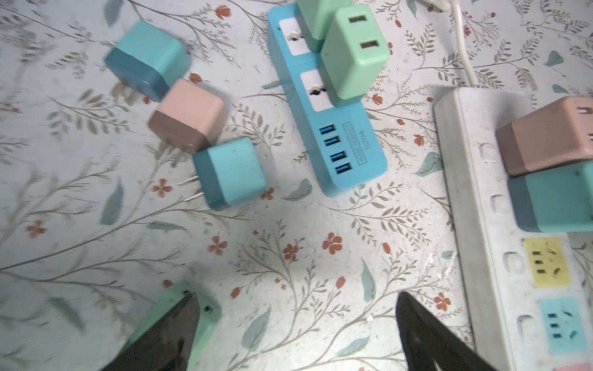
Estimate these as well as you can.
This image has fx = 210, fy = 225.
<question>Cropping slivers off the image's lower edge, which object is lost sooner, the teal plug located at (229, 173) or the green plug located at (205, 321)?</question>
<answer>the green plug</answer>
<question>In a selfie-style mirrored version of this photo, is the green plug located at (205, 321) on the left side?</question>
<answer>no</answer>
